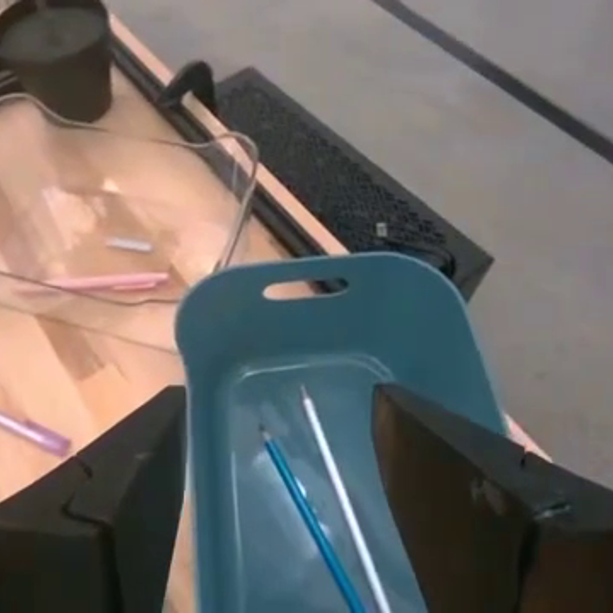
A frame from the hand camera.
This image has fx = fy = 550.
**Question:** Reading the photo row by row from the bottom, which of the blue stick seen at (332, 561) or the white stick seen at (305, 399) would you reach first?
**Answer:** the blue stick

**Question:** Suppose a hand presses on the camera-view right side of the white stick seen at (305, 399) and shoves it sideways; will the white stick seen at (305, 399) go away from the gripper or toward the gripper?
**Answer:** toward the gripper

